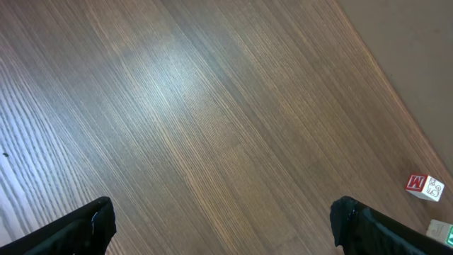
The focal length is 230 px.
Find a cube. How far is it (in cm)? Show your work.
Pixel: (423, 186)
Edges: (420, 197), (429, 176)
Apparent size = √((429 - 420)² + (197 - 176)²) = 23 px
Physical size ≈ 3.6 cm
Distance = focal length × physical size / apparent size = 230 × 3.6 / 23 = 36.0 cm
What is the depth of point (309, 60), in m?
0.386
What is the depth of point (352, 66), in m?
0.393
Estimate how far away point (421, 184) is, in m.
0.351
